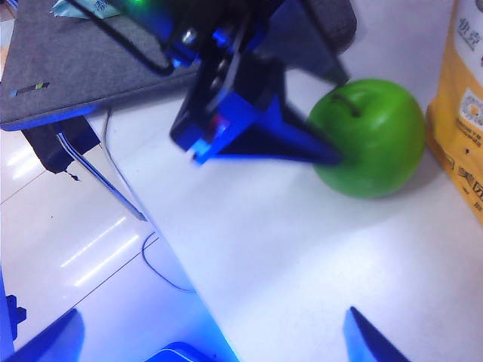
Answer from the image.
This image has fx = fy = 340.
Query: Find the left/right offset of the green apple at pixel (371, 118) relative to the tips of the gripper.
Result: Right: 0.082 m.
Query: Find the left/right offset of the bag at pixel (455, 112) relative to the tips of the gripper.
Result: Right: 0.129 m.
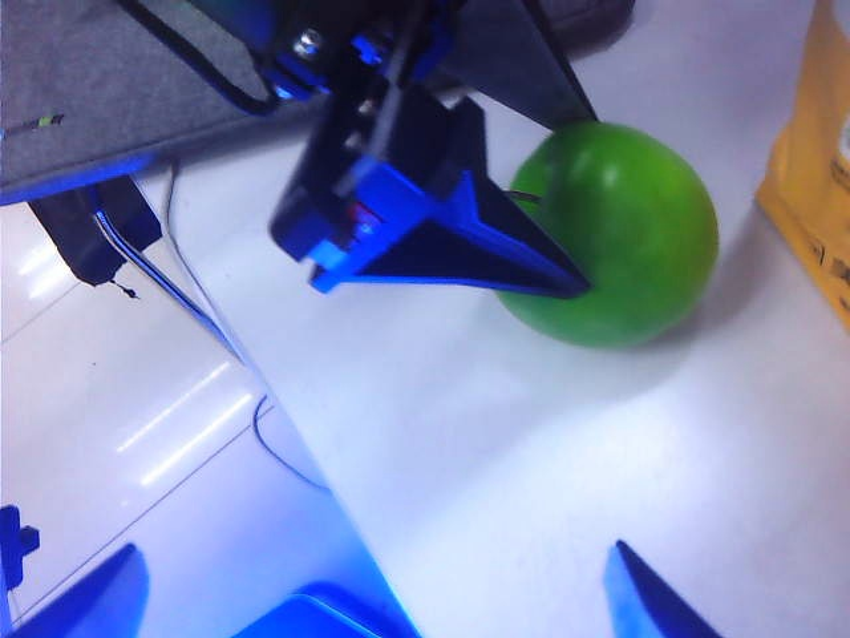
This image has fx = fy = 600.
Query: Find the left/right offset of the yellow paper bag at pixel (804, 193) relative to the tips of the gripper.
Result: Right: 0.134 m.
